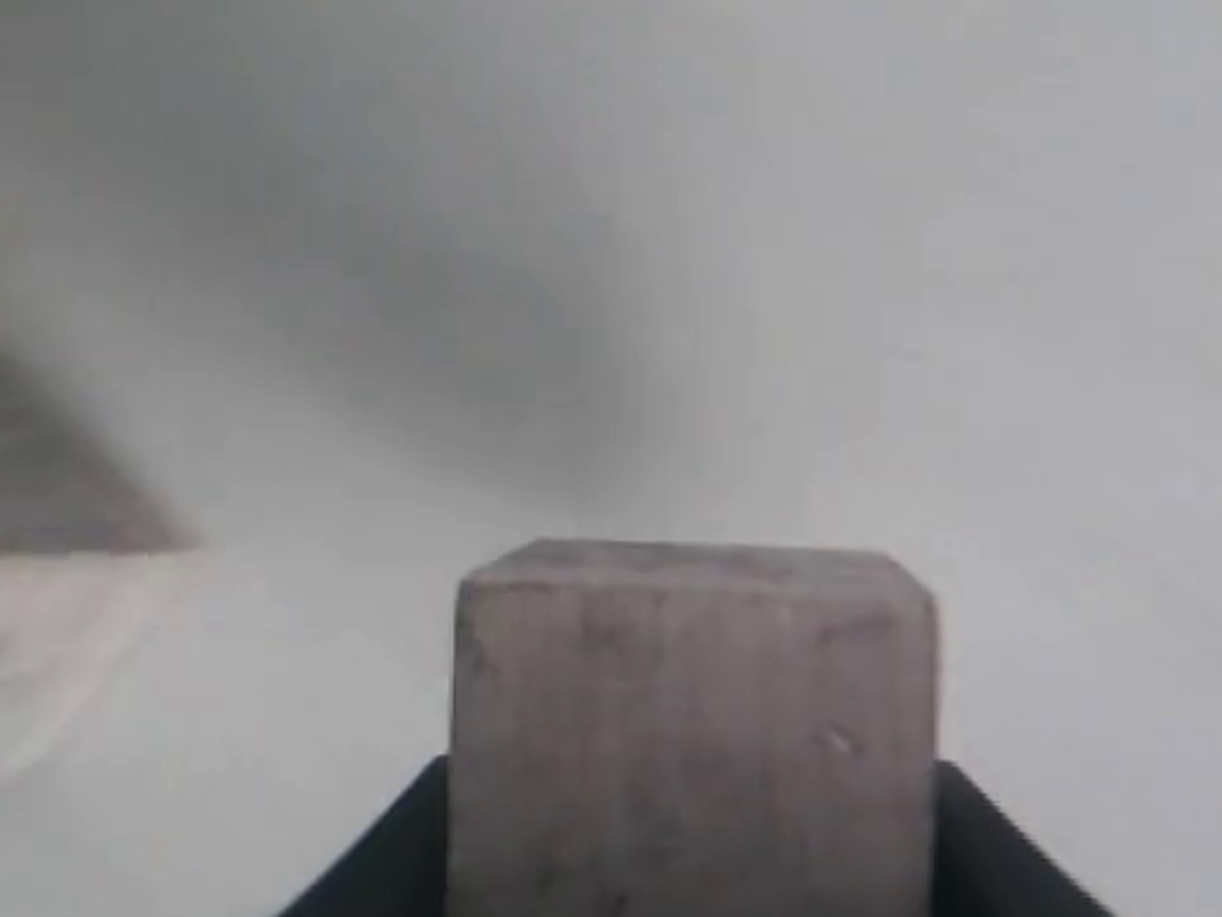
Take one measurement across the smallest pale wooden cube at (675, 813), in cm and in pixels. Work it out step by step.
Actual size ≈ 3.5 cm
Edge pixels: (452, 806), (932, 823)
Size in pixels = √((932 − 452)² + (823 − 806)²) = 480 px
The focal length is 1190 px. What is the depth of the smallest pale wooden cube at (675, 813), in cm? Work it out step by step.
Depth = focal length × actual size ÷ size in pixels = 1190 × 3.5 ÷ 480 = 8.7 cm
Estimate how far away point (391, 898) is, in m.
0.085
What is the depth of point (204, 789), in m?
0.199
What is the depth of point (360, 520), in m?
0.190
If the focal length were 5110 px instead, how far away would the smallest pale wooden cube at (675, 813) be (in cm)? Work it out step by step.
Depth = focal length × actual size ÷ size in pixels = 5110 × 3.5 ÷ 480 = 37.3 cm
